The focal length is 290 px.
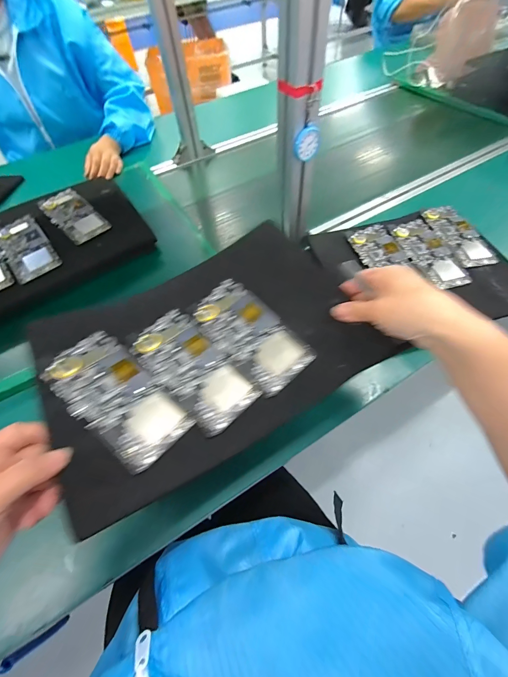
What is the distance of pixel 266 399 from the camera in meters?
0.311

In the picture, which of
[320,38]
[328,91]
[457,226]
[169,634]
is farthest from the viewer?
[328,91]

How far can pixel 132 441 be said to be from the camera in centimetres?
26.6

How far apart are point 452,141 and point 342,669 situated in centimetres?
105.9

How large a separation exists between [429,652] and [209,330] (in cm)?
30.4

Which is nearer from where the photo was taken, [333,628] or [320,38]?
[333,628]

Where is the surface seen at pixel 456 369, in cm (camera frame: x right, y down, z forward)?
(18.9, 2.9, 26.7)

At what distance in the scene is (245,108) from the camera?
0.938 m

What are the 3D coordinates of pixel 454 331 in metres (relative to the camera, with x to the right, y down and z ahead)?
(0.173, -0.006, 0.247)

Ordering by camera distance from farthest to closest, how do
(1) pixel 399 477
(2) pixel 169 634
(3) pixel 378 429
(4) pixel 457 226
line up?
(3) pixel 378 429 > (1) pixel 399 477 > (4) pixel 457 226 > (2) pixel 169 634

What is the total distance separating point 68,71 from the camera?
0.724m

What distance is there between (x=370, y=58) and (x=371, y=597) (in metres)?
1.686

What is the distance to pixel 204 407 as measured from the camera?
0.300 meters

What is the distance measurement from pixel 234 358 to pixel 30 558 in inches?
12.41

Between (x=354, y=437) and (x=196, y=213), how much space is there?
983mm

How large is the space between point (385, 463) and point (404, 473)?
69mm

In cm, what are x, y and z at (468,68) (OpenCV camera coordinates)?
(57.6, -72.4, 76.9)

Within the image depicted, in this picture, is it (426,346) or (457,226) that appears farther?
(457,226)

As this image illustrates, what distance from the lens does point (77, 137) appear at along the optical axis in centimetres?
83.9

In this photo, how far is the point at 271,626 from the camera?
201 mm

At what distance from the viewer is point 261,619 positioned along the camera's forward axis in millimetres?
207

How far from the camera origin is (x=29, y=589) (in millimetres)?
308

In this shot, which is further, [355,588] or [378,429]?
[378,429]
